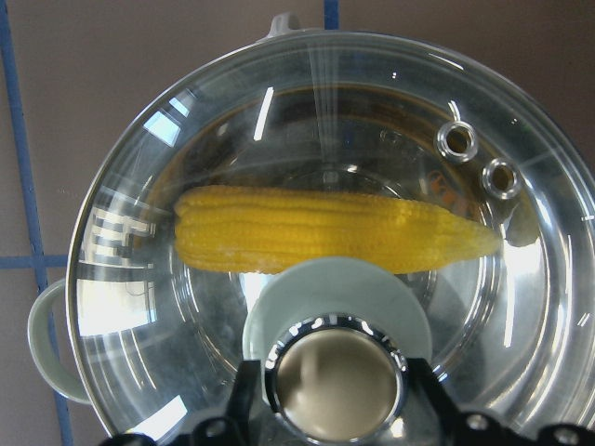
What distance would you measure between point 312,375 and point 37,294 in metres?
0.312

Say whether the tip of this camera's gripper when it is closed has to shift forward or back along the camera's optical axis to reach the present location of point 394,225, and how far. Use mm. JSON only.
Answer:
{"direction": "forward", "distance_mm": 66}

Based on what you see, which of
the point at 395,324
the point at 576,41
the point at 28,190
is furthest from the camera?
the point at 28,190

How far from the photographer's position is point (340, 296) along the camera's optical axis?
14.6 centimetres

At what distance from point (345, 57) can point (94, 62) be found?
21.9 cm

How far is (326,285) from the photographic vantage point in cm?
14.8

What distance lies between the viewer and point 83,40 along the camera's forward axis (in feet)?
1.018

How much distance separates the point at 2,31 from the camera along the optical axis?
1.030ft

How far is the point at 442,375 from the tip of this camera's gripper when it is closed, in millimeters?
139

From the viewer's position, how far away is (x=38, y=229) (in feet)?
1.106

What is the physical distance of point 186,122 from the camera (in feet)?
0.636

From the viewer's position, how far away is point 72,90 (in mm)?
317

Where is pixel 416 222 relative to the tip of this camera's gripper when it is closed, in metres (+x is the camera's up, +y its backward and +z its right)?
(0.059, -0.067, 0.049)

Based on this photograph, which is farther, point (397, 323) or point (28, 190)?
point (28, 190)

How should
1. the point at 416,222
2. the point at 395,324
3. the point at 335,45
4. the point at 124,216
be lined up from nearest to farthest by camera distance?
the point at 395,324
the point at 335,45
the point at 124,216
the point at 416,222

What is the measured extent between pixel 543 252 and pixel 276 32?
162mm

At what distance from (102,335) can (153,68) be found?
194 millimetres

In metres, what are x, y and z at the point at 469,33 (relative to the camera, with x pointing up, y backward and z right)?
(0.127, -0.291, 0.113)

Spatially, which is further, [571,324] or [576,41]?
[576,41]

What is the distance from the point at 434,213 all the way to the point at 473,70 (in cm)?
8.0

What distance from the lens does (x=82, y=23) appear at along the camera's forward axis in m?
0.308

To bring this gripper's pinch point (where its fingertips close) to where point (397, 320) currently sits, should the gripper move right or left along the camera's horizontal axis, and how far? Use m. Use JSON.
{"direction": "right", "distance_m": 0.021}

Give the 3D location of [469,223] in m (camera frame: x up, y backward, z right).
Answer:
(-0.002, -0.233, 0.090)

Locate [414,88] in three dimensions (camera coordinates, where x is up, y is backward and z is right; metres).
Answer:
(0.058, -0.189, 0.049)

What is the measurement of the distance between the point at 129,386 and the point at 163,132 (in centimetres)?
12.8

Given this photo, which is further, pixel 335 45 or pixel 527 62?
pixel 527 62

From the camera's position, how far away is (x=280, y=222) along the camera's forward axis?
22.2 cm
